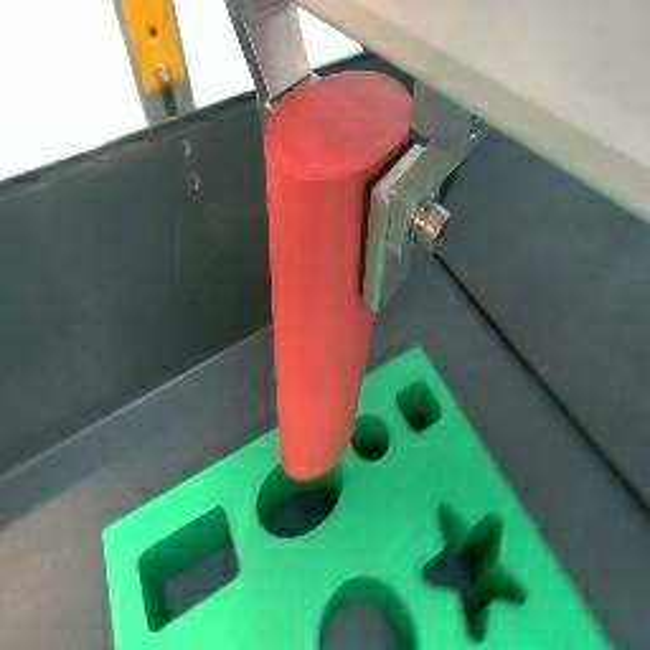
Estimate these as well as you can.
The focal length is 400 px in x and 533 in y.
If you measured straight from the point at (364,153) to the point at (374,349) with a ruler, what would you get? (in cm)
~25.7 centimeters
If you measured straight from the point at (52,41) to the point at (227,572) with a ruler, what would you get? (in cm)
~30.4 centimeters
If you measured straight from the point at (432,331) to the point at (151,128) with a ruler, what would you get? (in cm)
~26.4 centimeters
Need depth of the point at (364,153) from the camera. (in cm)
~10.9 centimeters
